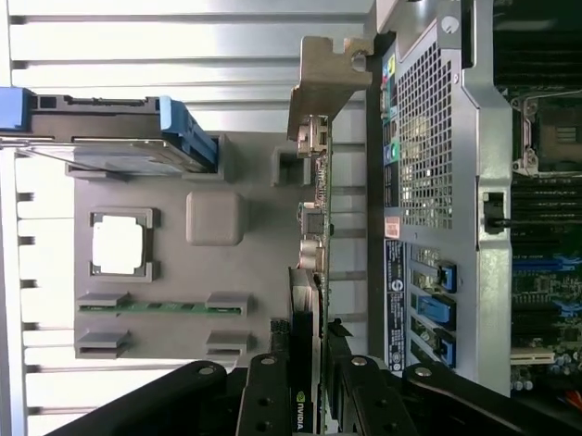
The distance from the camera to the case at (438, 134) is 21 centimetres.
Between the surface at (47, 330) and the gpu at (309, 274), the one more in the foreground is the gpu at (309, 274).
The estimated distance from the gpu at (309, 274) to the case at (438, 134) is 12 centimetres.
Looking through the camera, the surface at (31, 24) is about 33 centimetres away.
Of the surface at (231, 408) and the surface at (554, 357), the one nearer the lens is the surface at (231, 408).
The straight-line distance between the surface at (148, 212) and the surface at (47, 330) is 15 centimetres.
